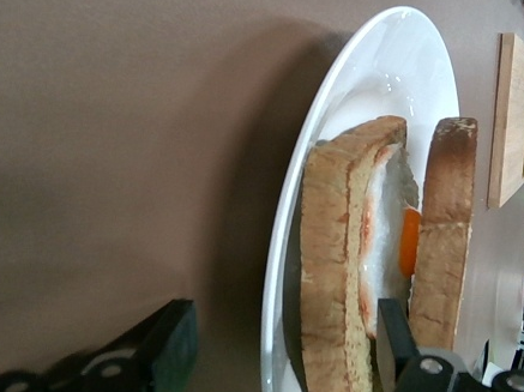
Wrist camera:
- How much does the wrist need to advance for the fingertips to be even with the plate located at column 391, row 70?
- Approximately 3.2 inches.
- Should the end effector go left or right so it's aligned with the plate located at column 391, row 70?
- That's right.
